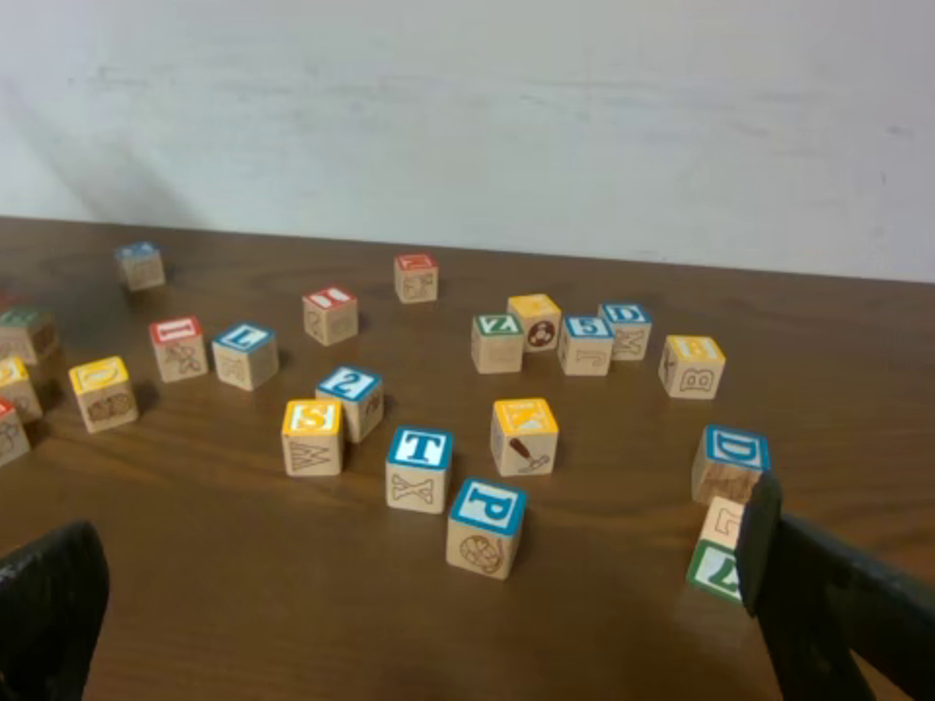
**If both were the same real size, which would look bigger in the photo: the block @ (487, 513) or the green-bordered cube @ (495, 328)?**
the block

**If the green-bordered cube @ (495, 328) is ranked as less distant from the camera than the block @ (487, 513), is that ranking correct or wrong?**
wrong

